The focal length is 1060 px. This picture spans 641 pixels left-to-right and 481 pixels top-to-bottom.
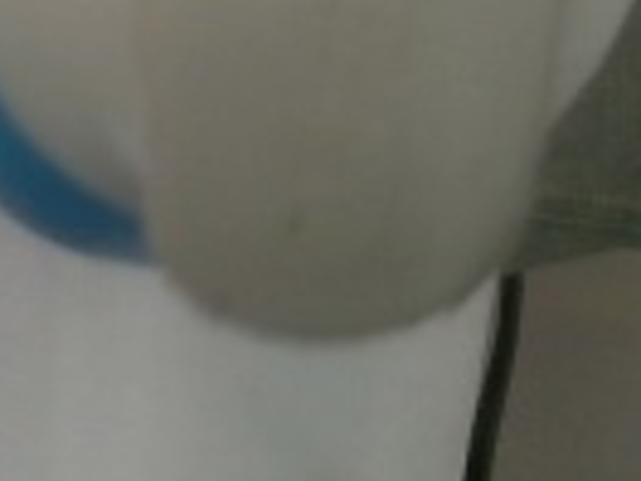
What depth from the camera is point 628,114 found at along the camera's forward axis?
1.364 ft

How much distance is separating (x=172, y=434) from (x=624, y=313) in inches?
35.43

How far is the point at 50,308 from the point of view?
0.29 metres

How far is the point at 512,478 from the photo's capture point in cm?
121.8

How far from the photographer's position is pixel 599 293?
1136mm

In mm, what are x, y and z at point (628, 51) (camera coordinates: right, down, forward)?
(107, -69, 410)

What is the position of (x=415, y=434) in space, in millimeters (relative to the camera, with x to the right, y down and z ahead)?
(25, 56, 330)

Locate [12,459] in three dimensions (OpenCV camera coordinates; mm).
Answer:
(-91, 65, 307)

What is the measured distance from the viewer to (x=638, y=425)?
1.22 meters

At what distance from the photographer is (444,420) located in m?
0.33

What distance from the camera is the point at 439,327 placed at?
1.034 ft

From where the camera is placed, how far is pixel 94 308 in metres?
0.29

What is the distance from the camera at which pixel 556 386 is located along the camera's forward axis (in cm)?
117.6

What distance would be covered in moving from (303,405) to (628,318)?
0.89 m
